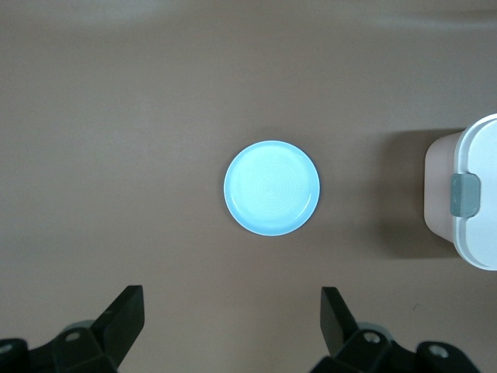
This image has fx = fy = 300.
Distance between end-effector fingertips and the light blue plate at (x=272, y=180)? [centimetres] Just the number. 44.2
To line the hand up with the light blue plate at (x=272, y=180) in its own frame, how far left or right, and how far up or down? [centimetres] 5.1 right, 4.2 up
